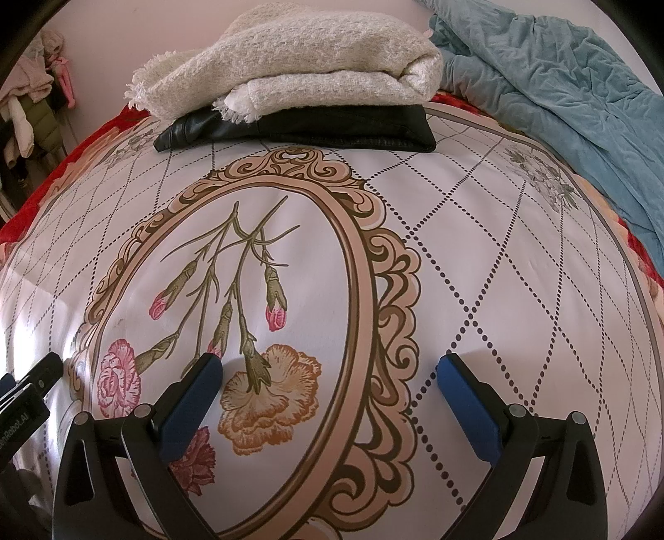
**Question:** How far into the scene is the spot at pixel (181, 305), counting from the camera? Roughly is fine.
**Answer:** 0.12 m.

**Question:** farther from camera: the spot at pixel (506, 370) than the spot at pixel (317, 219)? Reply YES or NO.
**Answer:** NO.

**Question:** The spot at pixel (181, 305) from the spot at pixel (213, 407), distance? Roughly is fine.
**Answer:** 0.06 m.

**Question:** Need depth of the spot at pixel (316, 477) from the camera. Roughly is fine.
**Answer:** 0.08 m.

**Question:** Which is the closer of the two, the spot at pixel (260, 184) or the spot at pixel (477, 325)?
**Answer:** The spot at pixel (477, 325).

